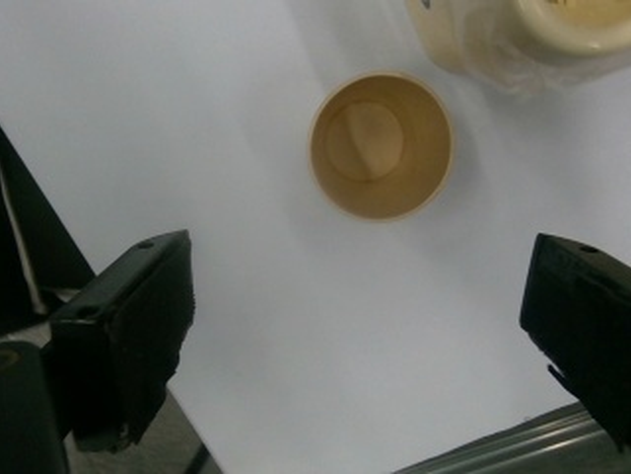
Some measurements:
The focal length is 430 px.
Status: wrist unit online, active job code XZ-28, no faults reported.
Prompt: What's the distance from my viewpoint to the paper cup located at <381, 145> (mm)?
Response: 288 mm.

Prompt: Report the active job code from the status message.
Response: XZ-28

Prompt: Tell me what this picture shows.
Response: A round tan cup stands on a white surface between two dark gripper fingers, with another cream-colored object partly visible at the top right.

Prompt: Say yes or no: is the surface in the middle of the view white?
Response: Yes, it is white.

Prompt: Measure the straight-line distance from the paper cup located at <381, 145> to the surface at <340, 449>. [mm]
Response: 250 mm.

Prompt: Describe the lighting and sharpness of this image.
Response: The lighting is dim and the image looks slightly soft and grainy.

